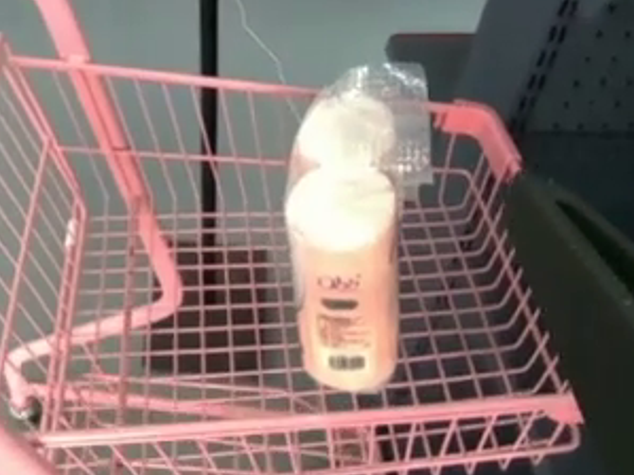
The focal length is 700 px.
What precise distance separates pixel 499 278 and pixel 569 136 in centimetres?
16.8

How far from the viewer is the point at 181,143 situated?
1590 mm

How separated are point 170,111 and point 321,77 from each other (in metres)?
0.43

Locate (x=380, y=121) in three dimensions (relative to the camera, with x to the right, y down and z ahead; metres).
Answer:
(0.044, -0.084, 0.523)

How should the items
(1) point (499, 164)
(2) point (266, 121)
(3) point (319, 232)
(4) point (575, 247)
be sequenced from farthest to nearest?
(2) point (266, 121)
(1) point (499, 164)
(3) point (319, 232)
(4) point (575, 247)

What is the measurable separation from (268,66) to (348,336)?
4.776 ft

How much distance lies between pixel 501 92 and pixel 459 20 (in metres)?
1.52

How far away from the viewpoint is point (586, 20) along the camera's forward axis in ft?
2.07

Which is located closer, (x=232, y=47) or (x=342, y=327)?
(x=342, y=327)

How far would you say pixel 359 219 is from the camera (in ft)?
1.54

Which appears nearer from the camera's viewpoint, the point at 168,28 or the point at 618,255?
the point at 618,255

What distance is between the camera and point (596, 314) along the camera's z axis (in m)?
0.11

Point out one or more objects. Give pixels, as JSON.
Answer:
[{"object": "cart", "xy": [128, 149]}]

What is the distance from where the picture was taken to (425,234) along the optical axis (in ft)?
2.44

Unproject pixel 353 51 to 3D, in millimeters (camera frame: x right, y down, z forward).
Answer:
(92, -509, 1967)

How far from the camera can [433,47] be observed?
1.04 meters

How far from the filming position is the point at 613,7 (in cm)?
62.5

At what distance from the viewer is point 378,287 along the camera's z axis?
498 mm
